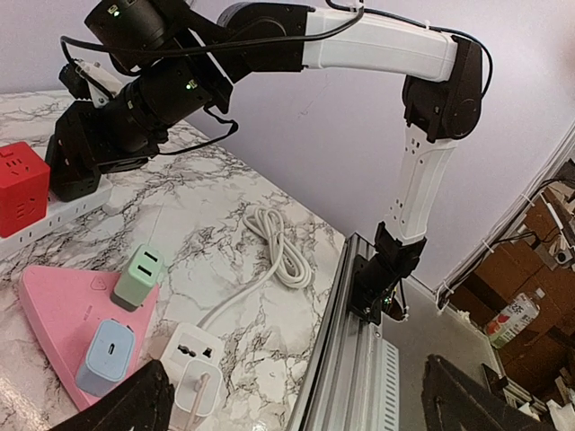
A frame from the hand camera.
Determine how far the end effector tips are from the pink socket block at <66, 303>.

roughly 20.2 cm

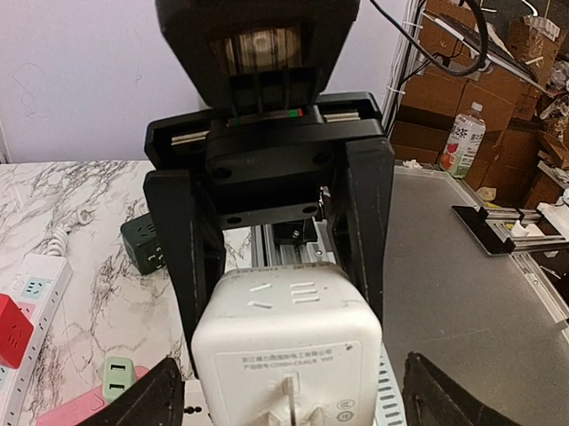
Determine how far the end effector tips are from the long white power strip at <36, 288>.

roughly 37.7 cm

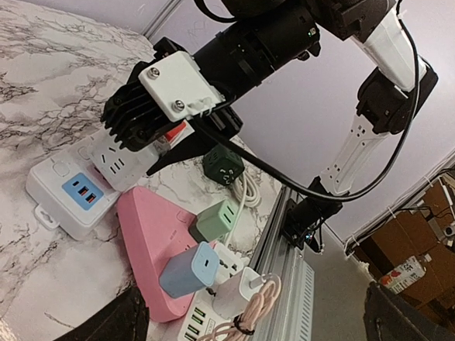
Determine how far the end effector tips are from the green charger at <214, 223>.

roughly 18.6 cm

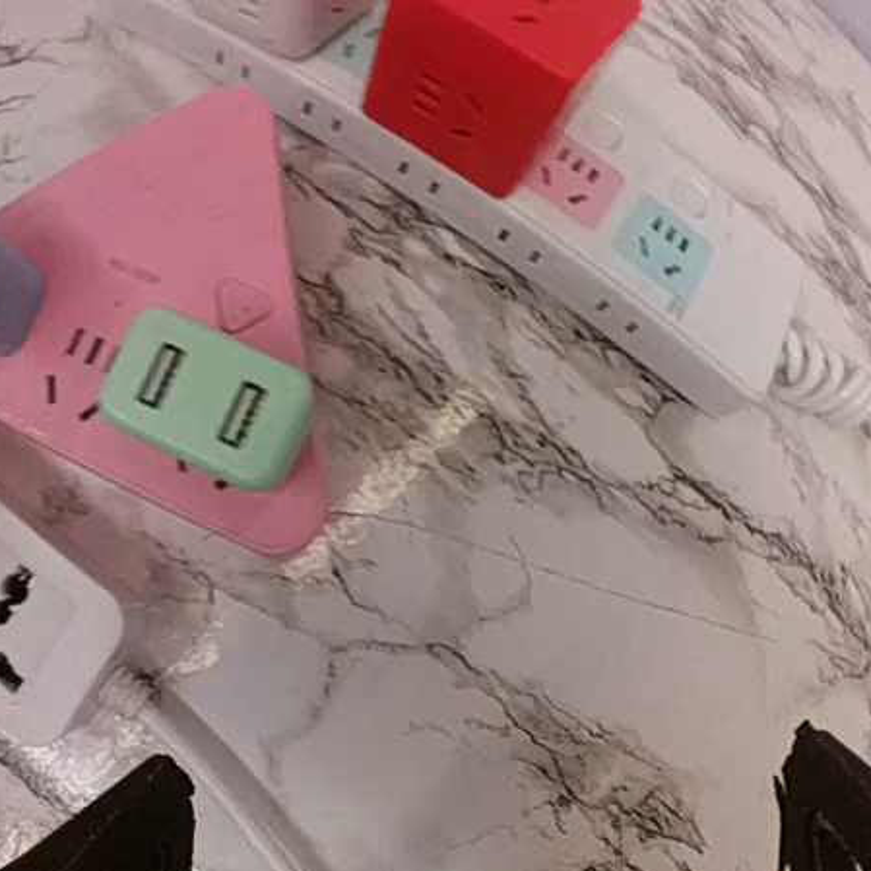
Determine how far the end effector tips are from the pink socket block at <571, 175>.

roughly 19.9 cm

